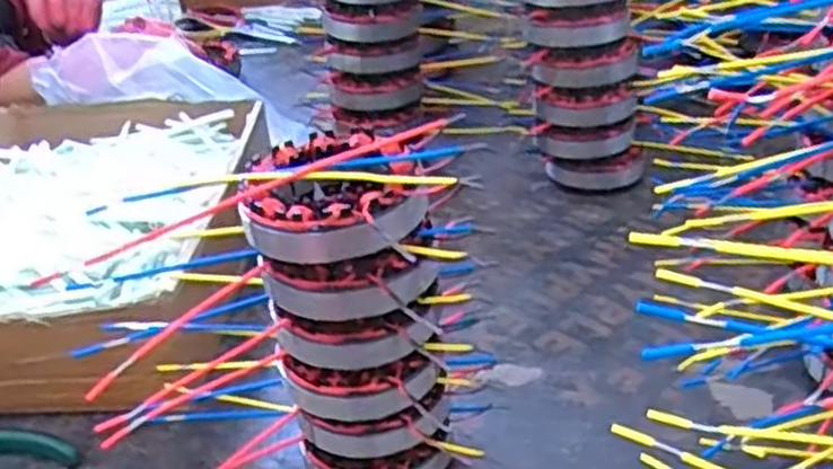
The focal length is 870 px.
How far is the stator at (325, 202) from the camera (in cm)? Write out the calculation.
Opposite edges: (237, 206), (428, 206)
True span: about 9.1 cm
Span in pixels = 428 - 237 = 191 px
Distance from the camera = focal length * true span / span in pixels = 870 * 9.1 / 191 = 41.5 cm
